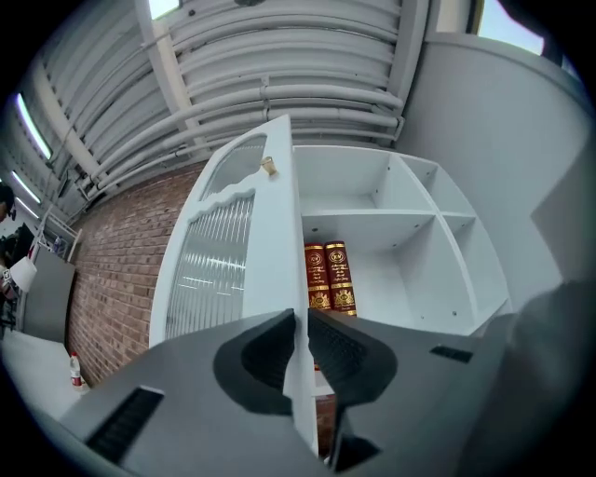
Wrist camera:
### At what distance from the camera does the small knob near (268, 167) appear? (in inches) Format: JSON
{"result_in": 7.2}

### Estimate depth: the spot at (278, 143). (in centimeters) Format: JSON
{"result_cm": 22.5}

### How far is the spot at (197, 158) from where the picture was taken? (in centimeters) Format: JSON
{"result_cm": 101.2}

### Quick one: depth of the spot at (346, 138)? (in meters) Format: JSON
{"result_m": 1.015}

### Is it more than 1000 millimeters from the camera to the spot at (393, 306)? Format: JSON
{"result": false}

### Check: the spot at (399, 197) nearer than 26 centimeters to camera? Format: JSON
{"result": false}

